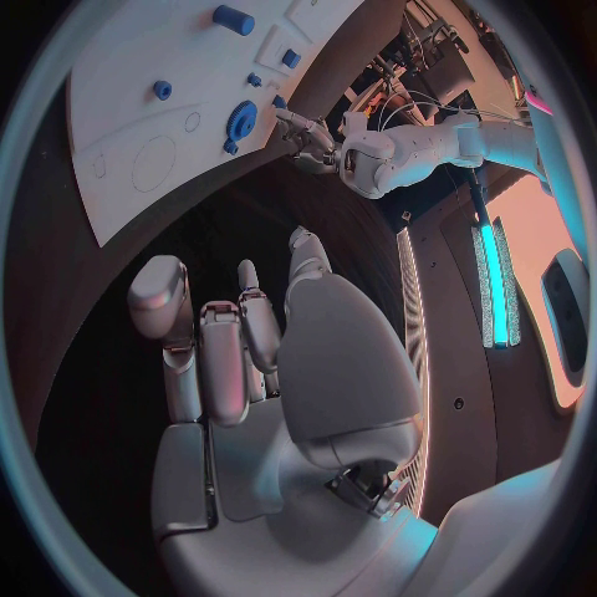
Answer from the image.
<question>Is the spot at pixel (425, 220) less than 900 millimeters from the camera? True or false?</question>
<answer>False</answer>
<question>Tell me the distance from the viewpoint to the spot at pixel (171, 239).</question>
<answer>Around 262 millimeters.</answer>
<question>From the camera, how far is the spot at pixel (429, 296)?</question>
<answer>About 1445 millimeters.</answer>
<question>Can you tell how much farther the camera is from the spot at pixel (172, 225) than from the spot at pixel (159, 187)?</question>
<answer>By about 97 millimeters.</answer>
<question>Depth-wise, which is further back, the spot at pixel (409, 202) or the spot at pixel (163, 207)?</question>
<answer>That would be the spot at pixel (409, 202).</answer>
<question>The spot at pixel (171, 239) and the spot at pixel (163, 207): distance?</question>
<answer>My estimate is 67 millimeters.</answer>
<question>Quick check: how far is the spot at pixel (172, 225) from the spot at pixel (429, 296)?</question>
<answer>About 2058 millimeters, straight-line.</answer>
